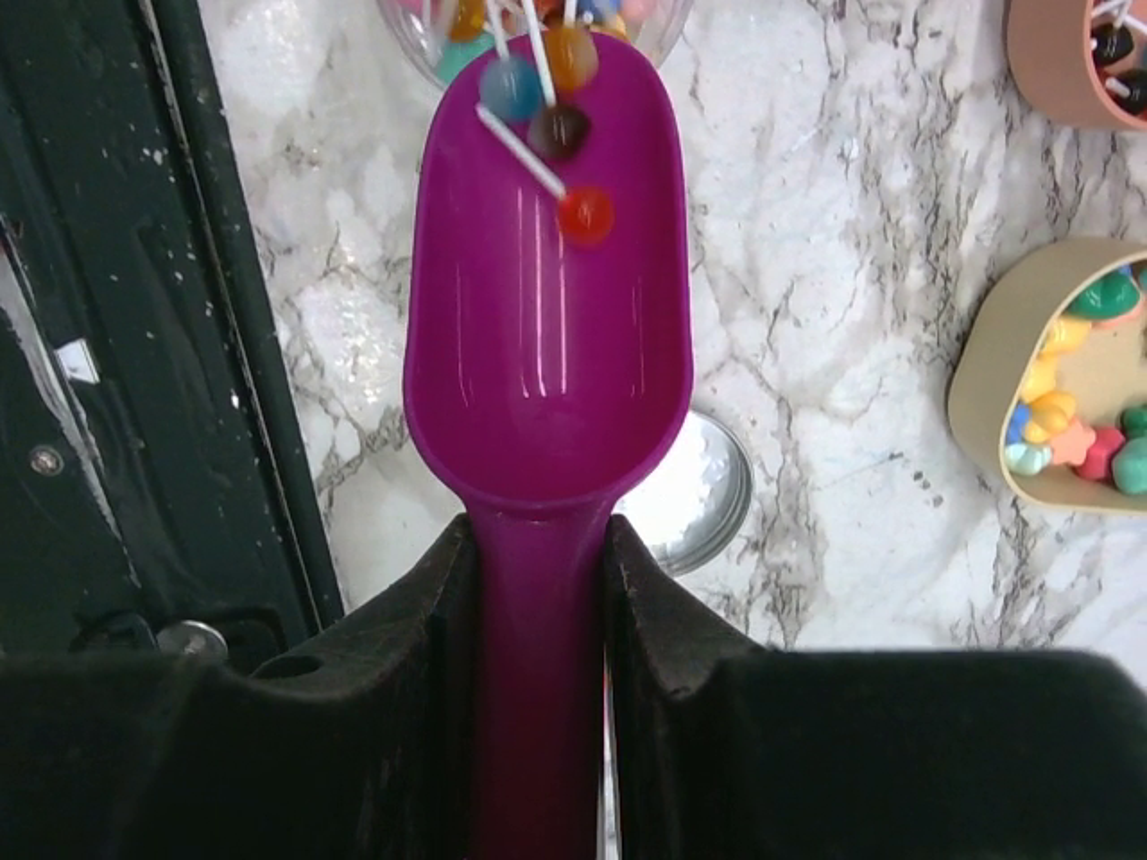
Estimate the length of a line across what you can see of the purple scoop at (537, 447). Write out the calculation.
Physical size: about 4.6 cm
Endpoints: (418, 447), (667, 447)
Size in pixels = 667 - 418 = 249 px
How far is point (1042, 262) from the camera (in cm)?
26.1
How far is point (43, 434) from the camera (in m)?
0.26
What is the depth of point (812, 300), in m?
0.28
